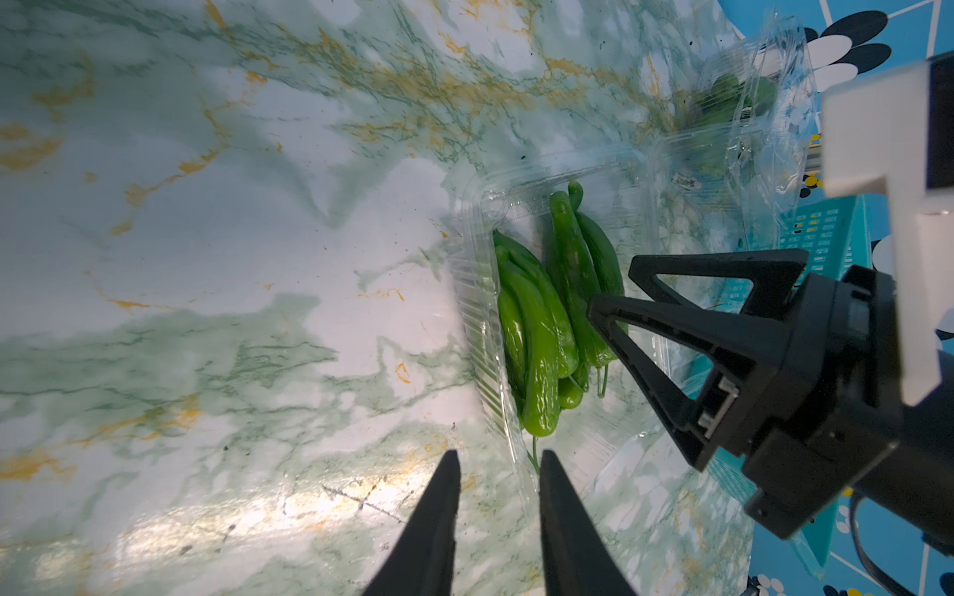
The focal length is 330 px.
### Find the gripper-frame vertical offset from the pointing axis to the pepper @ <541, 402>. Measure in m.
In the tool frame, the vertical correction needed to align with the pepper @ <541, 402> is 0.050 m down.

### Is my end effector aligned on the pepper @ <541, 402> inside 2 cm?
Nope

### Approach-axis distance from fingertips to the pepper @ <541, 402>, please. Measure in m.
The pepper @ <541, 402> is 0.072 m ahead.

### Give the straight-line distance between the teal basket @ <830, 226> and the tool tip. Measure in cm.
The fingertips are 44.7 cm from the teal basket @ <830, 226>.

